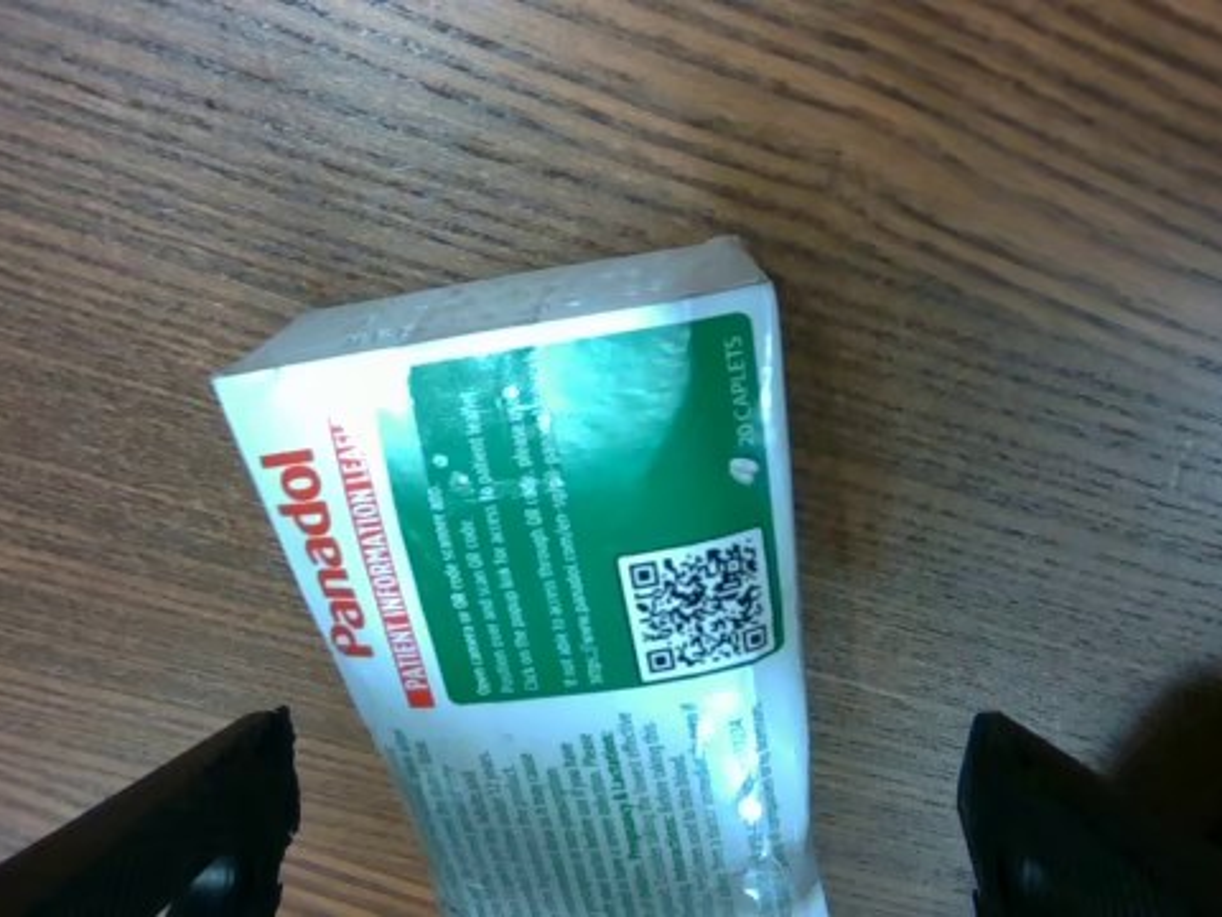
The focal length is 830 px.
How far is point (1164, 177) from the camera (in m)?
0.09
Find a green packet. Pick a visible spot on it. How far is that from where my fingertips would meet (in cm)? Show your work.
Where the fingertips would meet: pixel (628, 754), depth ≈ 9.5 cm
Green packet: pixel (515, 447), depth ≈ 7.6 cm
Ahead = object depth - fingertip depth = 7.6 - 9.5 = -1.9 cm
Right of the fingertips ≈ -1.0 cm
Down from the fingertips ≈ -3.5 cm
Total distance = sqrt(ahead^2 + right^2 + down^2) = sqrt((-1.9)^2 + (-1.0)^2 + (-3.5)^2) = 4.1 cm
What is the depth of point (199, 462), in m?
0.12
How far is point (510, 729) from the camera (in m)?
0.09
